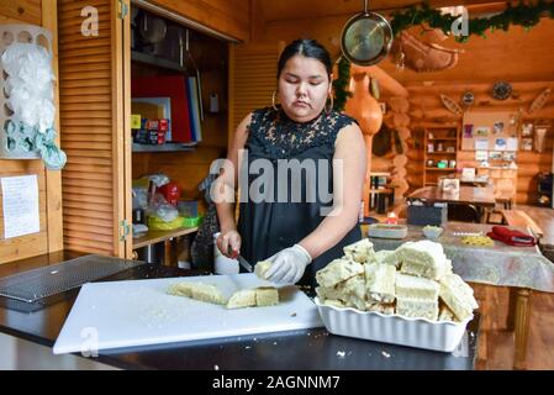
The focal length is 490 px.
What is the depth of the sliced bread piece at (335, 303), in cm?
106.0
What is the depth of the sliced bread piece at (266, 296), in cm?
123.5
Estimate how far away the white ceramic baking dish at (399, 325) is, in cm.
101.9
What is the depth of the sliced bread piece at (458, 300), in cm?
99.8
